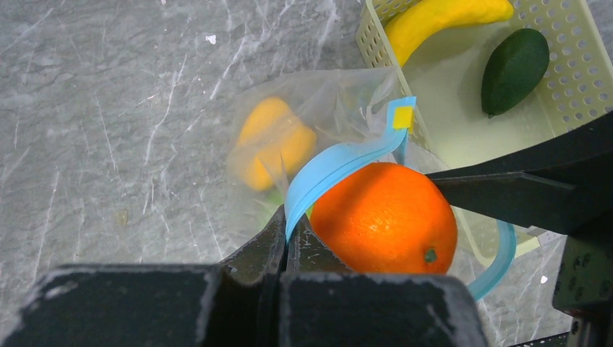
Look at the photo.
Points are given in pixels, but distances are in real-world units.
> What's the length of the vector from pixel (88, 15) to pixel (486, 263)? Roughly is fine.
20 inches
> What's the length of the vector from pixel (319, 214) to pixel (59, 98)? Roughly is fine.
14 inches
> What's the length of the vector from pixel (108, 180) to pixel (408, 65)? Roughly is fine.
15 inches
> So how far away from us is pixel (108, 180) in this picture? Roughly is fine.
14 inches
